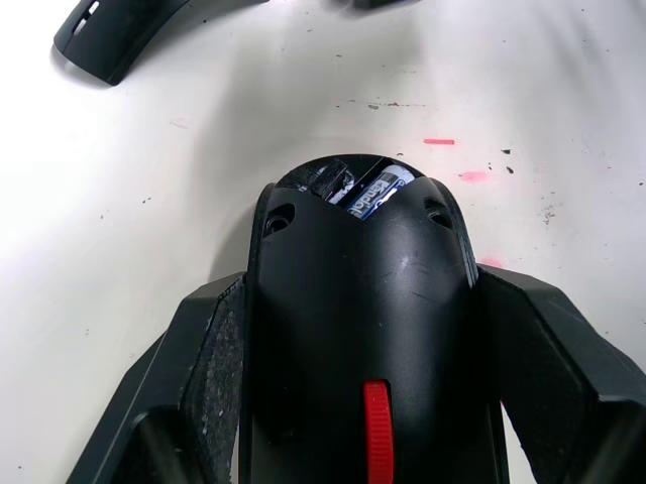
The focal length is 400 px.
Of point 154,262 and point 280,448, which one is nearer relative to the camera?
point 280,448

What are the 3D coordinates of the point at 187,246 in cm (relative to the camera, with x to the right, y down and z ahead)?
(-4.3, 0.2, 12.7)

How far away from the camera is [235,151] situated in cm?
14.9

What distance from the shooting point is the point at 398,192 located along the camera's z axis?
10.4cm

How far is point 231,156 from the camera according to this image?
0.15 metres

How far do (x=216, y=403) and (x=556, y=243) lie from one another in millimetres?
110

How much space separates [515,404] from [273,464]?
4.7 centimetres

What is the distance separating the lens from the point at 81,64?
172 millimetres

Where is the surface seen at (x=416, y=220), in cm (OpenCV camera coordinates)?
(2.3, -0.5, 9.8)

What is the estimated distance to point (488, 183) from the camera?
0.449ft

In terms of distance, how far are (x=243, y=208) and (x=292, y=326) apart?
0.06 meters

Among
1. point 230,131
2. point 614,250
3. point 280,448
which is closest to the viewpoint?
point 280,448

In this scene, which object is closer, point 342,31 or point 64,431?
point 64,431

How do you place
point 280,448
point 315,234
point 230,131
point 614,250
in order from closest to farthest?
point 280,448 < point 315,234 < point 614,250 < point 230,131

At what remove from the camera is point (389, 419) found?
0.232 ft

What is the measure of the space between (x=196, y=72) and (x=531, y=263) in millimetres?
155

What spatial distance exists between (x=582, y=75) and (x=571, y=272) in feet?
0.32

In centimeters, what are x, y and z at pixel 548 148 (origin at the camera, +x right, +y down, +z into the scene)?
(8.2, -3.4, 14.4)

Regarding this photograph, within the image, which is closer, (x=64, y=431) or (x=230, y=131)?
(x=64, y=431)

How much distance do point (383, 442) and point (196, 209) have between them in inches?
3.79

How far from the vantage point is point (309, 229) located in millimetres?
97

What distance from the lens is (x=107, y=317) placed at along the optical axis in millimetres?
115

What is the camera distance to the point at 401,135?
15.1cm
